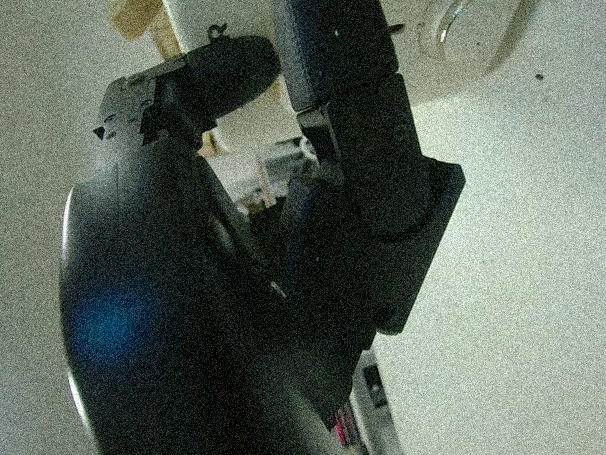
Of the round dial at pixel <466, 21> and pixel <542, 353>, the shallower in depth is the round dial at pixel <466, 21>.
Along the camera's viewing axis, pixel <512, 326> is 0.237 m out.
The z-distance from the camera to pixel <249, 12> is 0.107 m.
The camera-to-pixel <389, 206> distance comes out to 0.073 m.
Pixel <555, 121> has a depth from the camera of 0.155 m.
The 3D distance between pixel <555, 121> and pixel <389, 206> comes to 0.145 m.
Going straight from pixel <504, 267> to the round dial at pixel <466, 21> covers 0.173 m.
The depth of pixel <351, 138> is 0.069 m.
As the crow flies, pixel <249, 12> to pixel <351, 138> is 0.076 m.
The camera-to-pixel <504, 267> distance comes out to 0.226 m.
